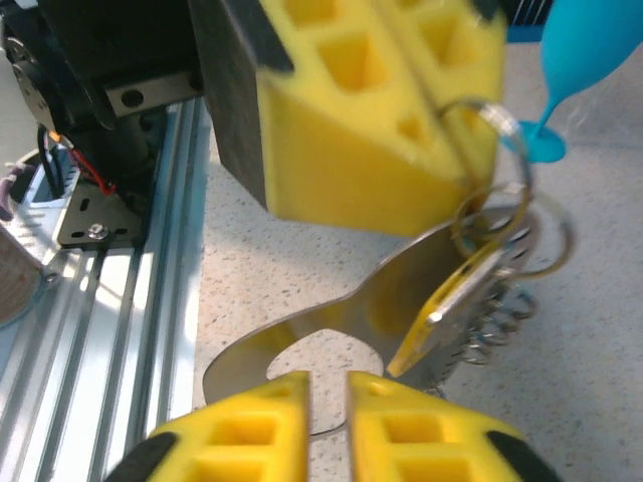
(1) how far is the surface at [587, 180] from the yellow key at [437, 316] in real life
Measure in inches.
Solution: 16.9 inches.
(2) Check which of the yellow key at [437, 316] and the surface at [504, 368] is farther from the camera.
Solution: The surface at [504, 368].
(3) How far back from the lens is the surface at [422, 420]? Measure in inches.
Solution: 2.8 inches.
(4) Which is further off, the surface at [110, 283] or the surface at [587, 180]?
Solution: The surface at [587, 180].
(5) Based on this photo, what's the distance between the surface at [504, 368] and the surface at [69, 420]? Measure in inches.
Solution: 11.6 inches.
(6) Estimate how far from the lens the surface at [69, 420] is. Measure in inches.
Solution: 9.8 inches.
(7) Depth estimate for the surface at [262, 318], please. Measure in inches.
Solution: 11.7 inches.
